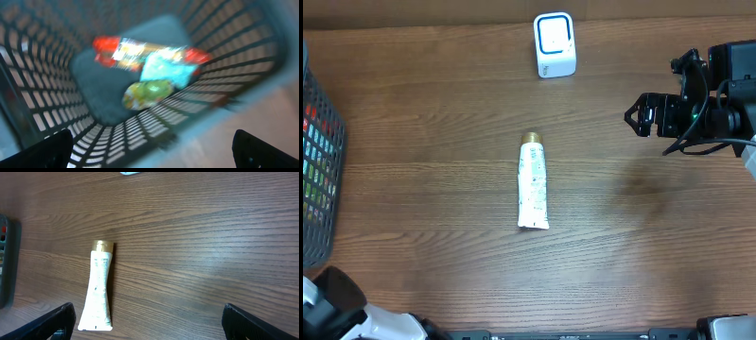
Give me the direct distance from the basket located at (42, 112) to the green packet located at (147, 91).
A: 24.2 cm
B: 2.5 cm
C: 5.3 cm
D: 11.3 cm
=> A
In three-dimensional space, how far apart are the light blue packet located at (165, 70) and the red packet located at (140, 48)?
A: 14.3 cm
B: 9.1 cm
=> B
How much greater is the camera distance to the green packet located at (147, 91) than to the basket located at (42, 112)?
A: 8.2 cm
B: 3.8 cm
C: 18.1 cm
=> C
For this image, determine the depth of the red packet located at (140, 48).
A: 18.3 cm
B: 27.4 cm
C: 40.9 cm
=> C
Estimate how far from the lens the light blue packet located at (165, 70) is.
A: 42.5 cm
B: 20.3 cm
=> A
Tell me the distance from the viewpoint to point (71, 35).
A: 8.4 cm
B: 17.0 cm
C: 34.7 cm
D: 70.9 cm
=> C
